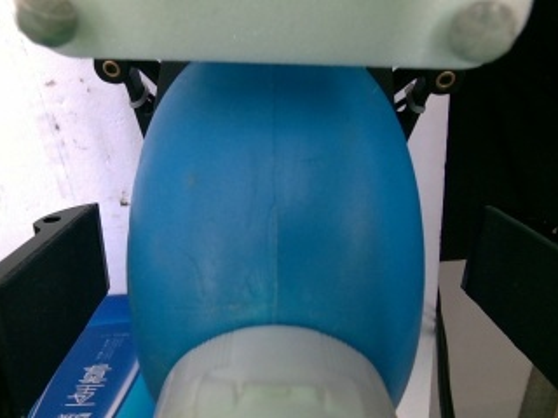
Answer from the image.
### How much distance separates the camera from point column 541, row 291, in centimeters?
8.1

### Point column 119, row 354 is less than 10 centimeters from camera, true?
No

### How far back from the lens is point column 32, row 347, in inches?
2.6

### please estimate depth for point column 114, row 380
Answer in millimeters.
236

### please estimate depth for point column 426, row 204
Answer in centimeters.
32.2

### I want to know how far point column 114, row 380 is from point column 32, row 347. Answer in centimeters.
19.9

